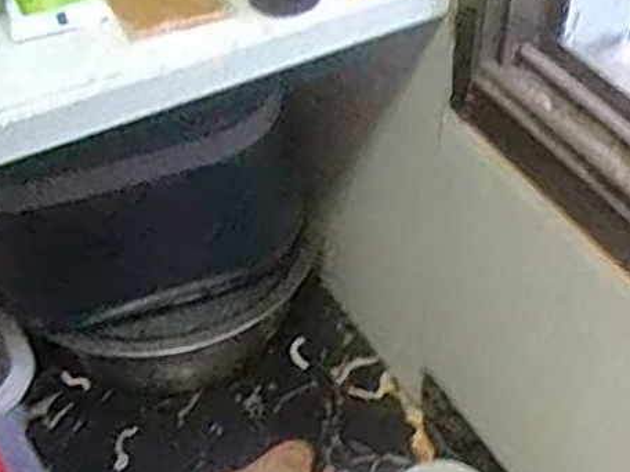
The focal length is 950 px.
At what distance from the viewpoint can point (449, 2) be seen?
1.878 ft

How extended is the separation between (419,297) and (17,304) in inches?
14.31

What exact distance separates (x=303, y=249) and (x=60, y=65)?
352 millimetres

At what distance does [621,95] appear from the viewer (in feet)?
1.892

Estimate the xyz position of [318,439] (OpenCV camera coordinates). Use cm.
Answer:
(0.4, 18.7, 86.5)

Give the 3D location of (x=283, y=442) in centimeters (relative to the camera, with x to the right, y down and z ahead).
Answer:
(-2.7, 18.9, 86.2)

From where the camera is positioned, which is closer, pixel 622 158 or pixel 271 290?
pixel 622 158

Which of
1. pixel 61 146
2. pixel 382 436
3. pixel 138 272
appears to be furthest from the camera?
pixel 382 436

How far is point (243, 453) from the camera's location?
890 millimetres

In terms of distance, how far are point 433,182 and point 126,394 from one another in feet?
1.126

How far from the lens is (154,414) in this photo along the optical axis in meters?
0.870

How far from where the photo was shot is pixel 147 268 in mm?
754

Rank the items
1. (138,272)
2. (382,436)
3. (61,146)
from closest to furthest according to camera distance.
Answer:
(61,146)
(138,272)
(382,436)

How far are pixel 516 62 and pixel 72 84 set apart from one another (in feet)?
0.909

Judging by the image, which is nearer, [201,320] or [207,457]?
[201,320]

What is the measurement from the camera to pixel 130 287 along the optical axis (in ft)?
2.481

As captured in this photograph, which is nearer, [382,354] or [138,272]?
[138,272]

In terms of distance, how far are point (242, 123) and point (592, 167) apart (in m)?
0.277

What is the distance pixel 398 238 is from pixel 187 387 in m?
0.246

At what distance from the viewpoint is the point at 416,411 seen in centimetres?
87.8

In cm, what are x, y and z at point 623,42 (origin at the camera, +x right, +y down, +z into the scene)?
(21.7, -13.6, 65.3)

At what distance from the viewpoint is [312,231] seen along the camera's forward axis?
2.667ft

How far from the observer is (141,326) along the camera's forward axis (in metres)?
0.778
